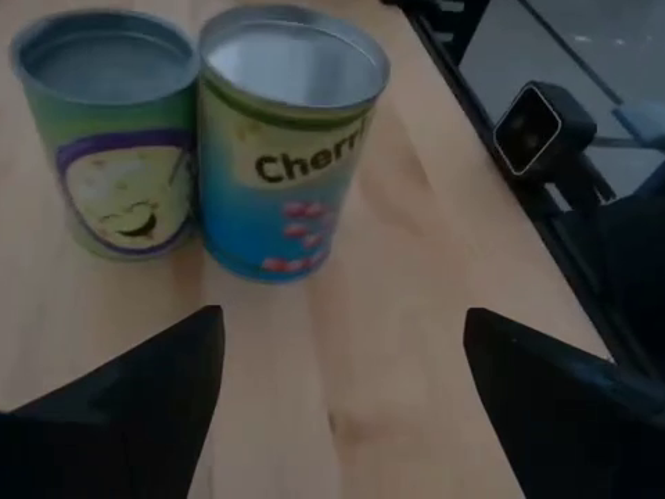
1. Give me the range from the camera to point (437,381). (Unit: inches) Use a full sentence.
In camera coordinates, point (437,381) has a depth of 8.0 in.
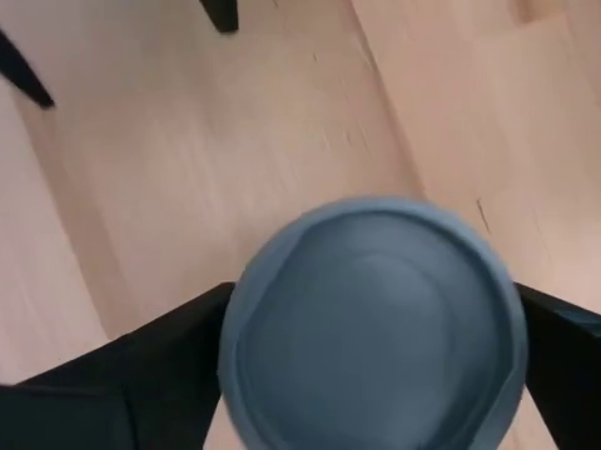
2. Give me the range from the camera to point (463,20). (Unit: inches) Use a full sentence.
In camera coordinates, point (463,20) has a depth of 6.9 in.
